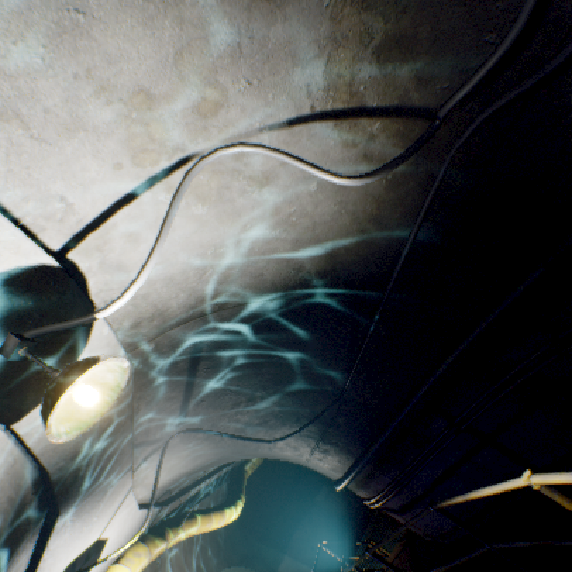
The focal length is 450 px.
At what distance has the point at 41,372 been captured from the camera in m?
2.69

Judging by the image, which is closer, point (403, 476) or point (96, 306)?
point (96, 306)

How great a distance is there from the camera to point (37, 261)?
7.37 ft

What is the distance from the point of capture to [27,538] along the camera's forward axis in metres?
3.77

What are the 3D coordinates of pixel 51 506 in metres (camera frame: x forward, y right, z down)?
(3.90, -2.00, 1.91)

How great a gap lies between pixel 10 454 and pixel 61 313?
116 cm

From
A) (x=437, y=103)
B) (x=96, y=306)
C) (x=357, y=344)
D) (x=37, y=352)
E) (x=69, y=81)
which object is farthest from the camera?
(x=357, y=344)

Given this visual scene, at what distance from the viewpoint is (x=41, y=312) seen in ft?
8.00

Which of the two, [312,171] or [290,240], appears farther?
[290,240]

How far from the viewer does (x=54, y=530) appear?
156 inches

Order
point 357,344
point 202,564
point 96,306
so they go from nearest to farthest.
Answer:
1. point 96,306
2. point 357,344
3. point 202,564

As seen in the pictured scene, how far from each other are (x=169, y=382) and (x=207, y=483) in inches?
234

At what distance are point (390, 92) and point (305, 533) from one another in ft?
51.7

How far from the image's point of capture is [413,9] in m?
1.84

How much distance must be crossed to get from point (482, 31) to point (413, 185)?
100 cm

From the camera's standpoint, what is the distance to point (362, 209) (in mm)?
3022

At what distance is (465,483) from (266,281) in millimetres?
3435

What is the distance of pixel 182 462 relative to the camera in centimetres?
595

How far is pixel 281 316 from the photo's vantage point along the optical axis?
420cm

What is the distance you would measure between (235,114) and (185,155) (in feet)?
1.12

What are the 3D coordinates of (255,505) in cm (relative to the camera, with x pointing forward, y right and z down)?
(1446, -97, 733)

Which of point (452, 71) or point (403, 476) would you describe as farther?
point (403, 476)

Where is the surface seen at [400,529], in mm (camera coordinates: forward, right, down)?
(3583, 990, 2089)
